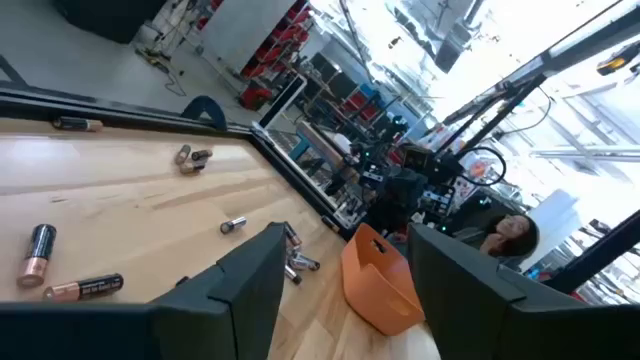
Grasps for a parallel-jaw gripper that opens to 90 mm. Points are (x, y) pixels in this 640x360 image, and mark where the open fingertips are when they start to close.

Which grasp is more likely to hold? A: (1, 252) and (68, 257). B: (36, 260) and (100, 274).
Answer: A

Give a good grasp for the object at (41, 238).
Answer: [[3, 252], [65, 261]]

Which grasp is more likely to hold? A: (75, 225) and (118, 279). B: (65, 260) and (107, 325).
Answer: B

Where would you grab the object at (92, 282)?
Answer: [[78, 273], [92, 311]]

